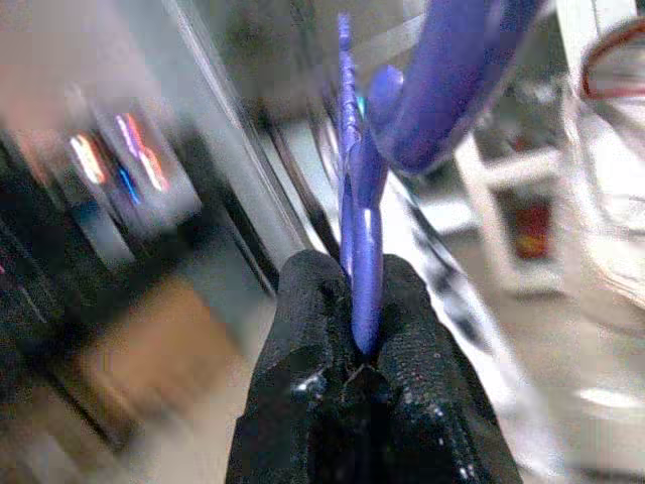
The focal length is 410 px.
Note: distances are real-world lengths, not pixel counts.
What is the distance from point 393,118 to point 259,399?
47 millimetres

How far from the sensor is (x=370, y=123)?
0.222 feet

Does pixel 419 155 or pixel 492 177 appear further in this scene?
pixel 492 177

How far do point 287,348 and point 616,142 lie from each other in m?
0.589

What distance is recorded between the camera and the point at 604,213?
0.510 m

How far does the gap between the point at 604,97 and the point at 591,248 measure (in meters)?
0.185

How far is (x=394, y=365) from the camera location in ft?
0.206

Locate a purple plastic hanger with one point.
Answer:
(360, 222)

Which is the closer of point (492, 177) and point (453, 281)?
point (453, 281)

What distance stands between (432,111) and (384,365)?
40 millimetres

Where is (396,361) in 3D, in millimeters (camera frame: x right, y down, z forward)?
(11, 19, 63)

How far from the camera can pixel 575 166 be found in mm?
519

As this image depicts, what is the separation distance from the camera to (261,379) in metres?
0.062

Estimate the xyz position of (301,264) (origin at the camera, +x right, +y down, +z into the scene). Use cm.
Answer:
(-0.4, 0.6, 8.3)

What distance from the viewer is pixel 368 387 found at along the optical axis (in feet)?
0.198

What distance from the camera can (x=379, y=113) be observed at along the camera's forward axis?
0.065 metres

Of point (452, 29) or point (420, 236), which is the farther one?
point (420, 236)

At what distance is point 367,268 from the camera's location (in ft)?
0.232
